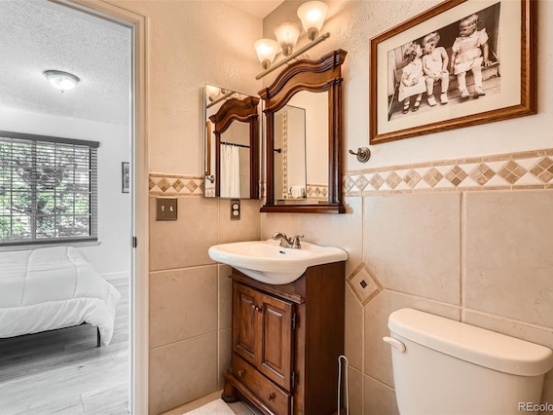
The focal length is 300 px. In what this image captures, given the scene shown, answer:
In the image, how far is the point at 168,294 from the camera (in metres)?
1.66

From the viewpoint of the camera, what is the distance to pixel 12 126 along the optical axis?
386 cm

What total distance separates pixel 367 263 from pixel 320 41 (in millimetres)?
1095

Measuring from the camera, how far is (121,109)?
12.8ft

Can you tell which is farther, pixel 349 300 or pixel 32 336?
pixel 32 336

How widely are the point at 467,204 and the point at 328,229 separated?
0.66 m

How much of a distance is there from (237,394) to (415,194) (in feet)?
4.82

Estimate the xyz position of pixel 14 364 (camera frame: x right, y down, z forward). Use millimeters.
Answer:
(-1906, 1141, 2160)

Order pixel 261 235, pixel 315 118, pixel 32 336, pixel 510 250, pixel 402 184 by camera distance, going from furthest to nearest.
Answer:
1. pixel 32 336
2. pixel 261 235
3. pixel 315 118
4. pixel 402 184
5. pixel 510 250

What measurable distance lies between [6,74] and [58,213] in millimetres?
1968

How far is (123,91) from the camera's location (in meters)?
3.26

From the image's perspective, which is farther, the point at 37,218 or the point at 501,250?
the point at 37,218

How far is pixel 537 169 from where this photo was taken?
37.9 inches

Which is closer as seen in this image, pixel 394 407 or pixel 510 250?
pixel 510 250

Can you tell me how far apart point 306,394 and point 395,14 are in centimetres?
170

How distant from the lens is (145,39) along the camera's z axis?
158 cm

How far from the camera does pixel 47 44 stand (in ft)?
7.49

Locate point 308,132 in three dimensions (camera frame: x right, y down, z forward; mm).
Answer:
(177, -426, 1716)

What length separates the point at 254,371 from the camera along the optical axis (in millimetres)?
1573

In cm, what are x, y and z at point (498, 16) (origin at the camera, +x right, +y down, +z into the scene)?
(75, -64, 104)

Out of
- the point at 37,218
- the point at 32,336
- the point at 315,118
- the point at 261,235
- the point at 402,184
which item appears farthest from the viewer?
the point at 37,218

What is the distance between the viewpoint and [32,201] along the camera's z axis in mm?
3995

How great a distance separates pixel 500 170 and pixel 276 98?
125 cm
